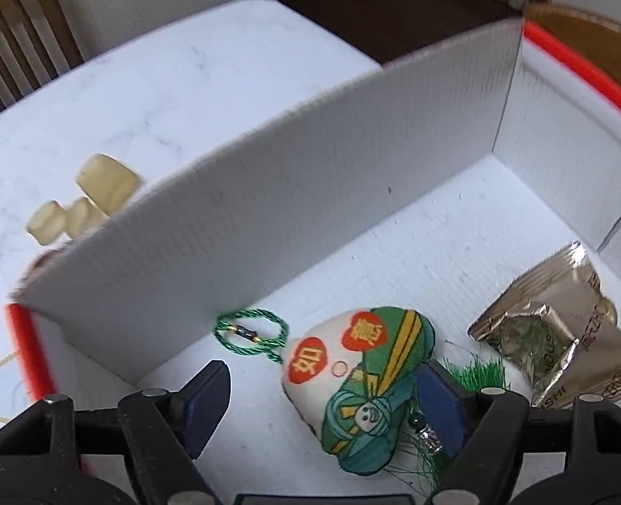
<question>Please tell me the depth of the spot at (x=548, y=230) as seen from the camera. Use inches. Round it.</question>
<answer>Somewhere near 10 inches.</answer>
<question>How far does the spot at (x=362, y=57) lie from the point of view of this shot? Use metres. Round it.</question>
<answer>Roughly 0.37 metres.</answer>
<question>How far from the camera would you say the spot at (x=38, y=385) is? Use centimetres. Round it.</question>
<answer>Maybe 13 centimetres.</answer>
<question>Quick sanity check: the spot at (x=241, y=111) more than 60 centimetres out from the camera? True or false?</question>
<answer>False</answer>
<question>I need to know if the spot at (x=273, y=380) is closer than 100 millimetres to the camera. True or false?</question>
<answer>False</answer>
